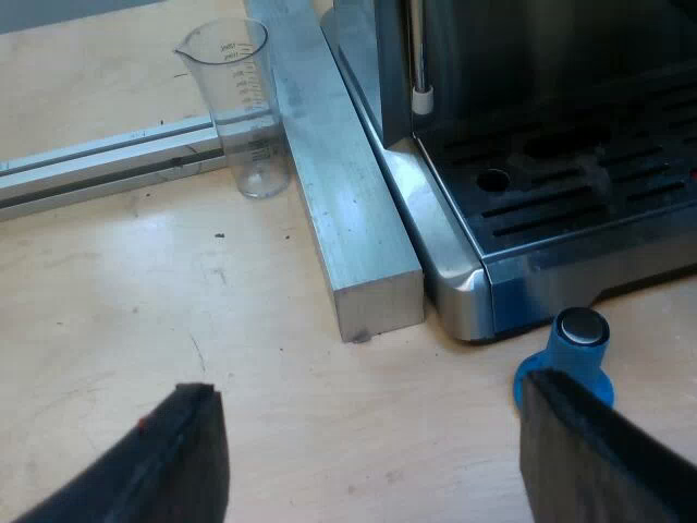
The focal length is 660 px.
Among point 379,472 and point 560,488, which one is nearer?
point 560,488

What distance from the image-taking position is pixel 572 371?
12.38 inches

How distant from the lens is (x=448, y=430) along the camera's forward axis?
35.5cm

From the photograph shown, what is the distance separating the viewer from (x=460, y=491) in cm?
33.4

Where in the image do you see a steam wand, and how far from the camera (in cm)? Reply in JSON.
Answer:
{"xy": [418, 65], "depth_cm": 38.3}

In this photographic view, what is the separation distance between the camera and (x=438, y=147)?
41.4cm

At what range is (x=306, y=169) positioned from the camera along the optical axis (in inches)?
16.67

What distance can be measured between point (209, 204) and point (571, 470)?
1.389 ft

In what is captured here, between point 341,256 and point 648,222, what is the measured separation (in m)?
0.17

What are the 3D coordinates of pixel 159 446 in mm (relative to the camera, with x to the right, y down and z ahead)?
(-27, 23, 90)

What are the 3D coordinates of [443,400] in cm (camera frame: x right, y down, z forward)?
(4.8, 6.8, 36.7)

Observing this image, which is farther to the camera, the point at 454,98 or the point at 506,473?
the point at 454,98

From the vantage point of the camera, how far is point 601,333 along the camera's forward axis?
0.30 metres

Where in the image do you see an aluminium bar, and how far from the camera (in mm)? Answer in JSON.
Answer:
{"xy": [344, 207], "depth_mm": 397}

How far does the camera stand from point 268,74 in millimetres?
421

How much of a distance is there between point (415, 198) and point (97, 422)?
225 mm

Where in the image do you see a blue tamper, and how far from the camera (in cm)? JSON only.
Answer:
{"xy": [570, 351], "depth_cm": 30.3}

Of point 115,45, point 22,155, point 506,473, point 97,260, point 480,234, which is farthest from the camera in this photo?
point 115,45

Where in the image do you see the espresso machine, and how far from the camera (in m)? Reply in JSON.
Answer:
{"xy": [512, 251], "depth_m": 0.357}

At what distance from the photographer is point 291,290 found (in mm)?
428

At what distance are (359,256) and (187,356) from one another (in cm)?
12.4

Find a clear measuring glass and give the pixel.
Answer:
(245,105)
